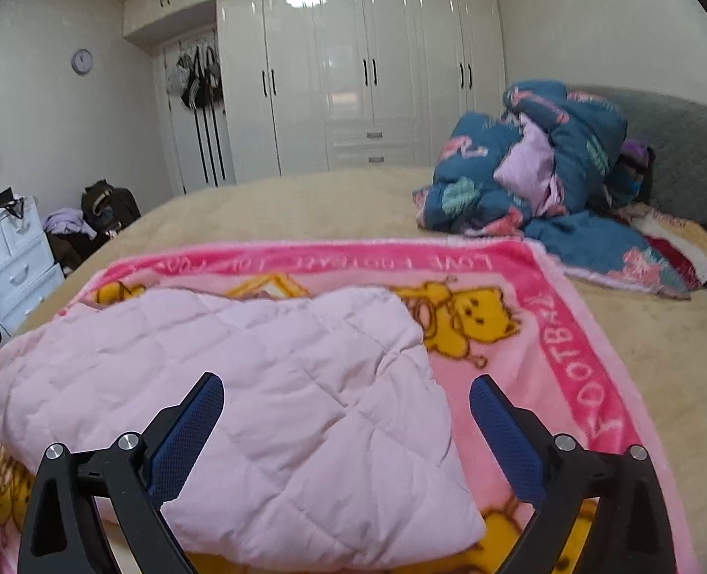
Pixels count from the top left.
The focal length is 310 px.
> Looking at this photo, is the surface at x=199, y=57 or the crumpled blue duvet at x=539, y=164 farther from where the picture was taken?
The surface at x=199, y=57 is more distant.
> How far from the camera would you say the surface at x=238, y=133 is? Measure in centimeters.
The camera is 217.1 centimetres from the surface at x=238, y=133.
> Looking at this photo, what's the depth of the surface at x=575, y=229? Measure in centimeters.
Looks like 57.1 centimetres.
> Please give distance of the pink blanket at x=573, y=344 from the surface at x=238, y=133. Measure in centimeters.
259.7 centimetres
